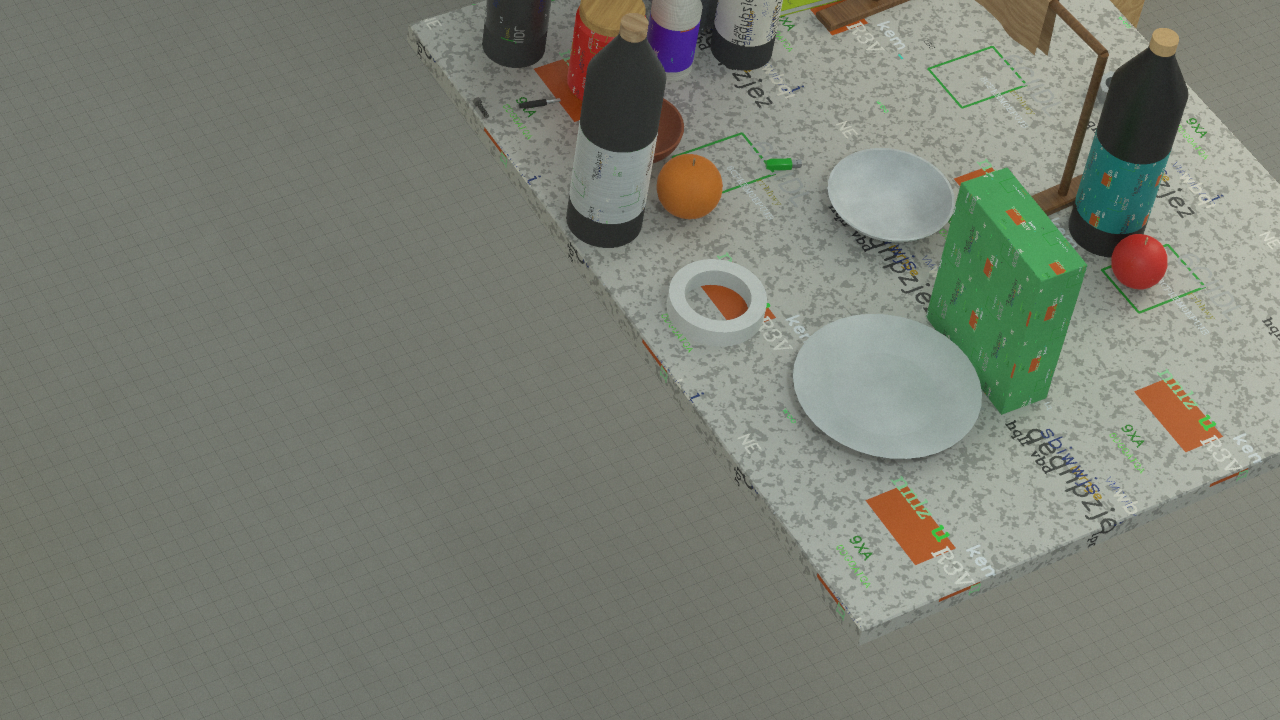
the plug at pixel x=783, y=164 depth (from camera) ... 4.01 metres
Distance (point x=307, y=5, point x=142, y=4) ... 0.25 metres
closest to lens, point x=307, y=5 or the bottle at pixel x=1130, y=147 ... The bottle at pixel x=1130, y=147
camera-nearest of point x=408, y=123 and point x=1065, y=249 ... Point x=1065, y=249
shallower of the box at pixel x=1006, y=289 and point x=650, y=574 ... The box at pixel x=1006, y=289
